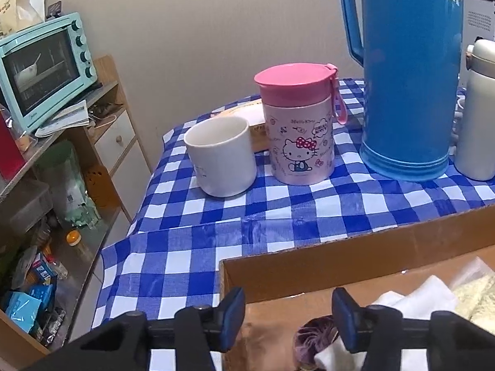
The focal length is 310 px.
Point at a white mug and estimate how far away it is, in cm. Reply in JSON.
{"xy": [220, 151], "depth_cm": 33.8}
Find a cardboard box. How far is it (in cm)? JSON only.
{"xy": [289, 285], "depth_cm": 25.5}
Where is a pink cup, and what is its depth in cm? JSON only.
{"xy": [300, 96], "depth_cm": 31.4}
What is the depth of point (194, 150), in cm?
33.5
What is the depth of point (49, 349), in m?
0.51
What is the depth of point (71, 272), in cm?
70.6
